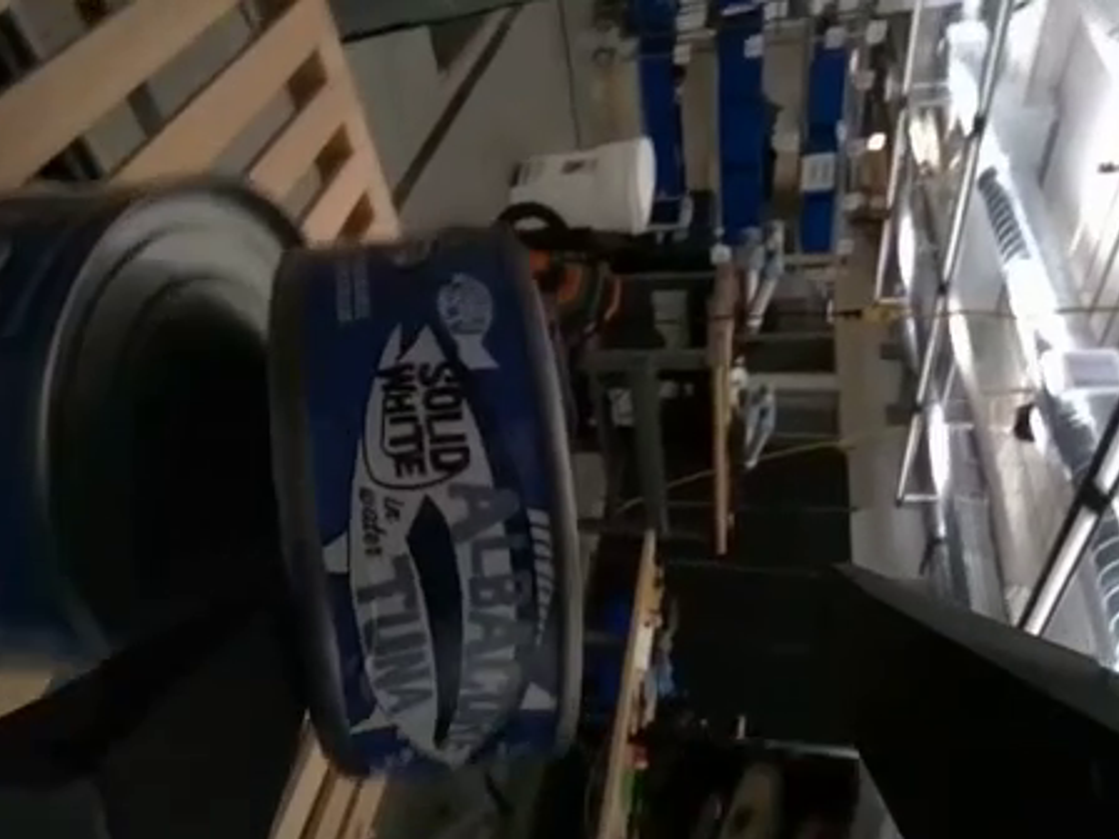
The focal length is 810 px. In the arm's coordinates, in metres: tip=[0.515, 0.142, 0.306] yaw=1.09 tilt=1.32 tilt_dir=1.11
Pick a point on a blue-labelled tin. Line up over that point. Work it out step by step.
Blue-labelled tin: at (428, 500)
Spot straight below the gripper: (227, 555)
Gap right in the image: about -0.015 m (as if seen from straight overhead; perspective puts the point's pixel right of the landing spot)
Gap up in the image: about 0.018 m
Image right, in the arm's axes = (cos(yaw), sin(yaw)) = (cos(1.09), sin(1.09)) = (0.462, 0.887)
Image up, in the arm's axes = (-sin(yaw), cos(yaw)) = (-0.887, 0.462)
Move = gap right * image right + gap up * image up = -0.015 * (0.462, 0.887) + 0.018 * (-0.887, 0.462) = (-0.023, -0.005) m
New position = tip + move = (0.515, 0.142) + (-0.023, -0.005) = (0.492, 0.137) m
Distance to move = sqrt((-0.023)^2 + (-0.005)^2) = 0.024 m
Lined up before the move (within 0.02 m)? 0.024 >= 0.02, so no
